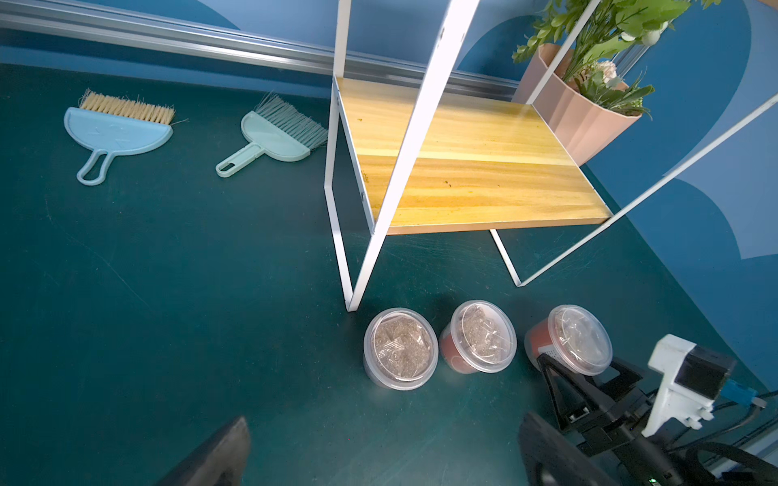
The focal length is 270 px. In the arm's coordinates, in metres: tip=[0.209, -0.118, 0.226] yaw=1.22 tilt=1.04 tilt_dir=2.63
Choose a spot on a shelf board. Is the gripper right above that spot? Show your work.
Shelf board: at (495, 176)
Going straight down, the gripper lands at: (328, 432)
Error right in the image ≈ 0.138 m
Error up in the image ≈ 0.211 m
Image right, in the arm's axes = (cos(yaw), sin(yaw)) = (cos(1.22), sin(1.22)) = (0.344, 0.939)
Image up, in the arm's axes = (-sin(yaw), cos(yaw)) = (-0.939, 0.344)
Move = error right × image right + error up × image up = 0.138 × (0.344, 0.939) + 0.211 × (-0.939, 0.344) = (-0.151, 0.202) m
Goal = tip + move = (0.209, -0.118) + (-0.151, 0.202) = (0.058, 0.084) m
Distance to move = √((-0.151)² + 0.202²) = 0.252 m
Lined up (within 0.02 m)? 0.252 ≥ 0.02, so no
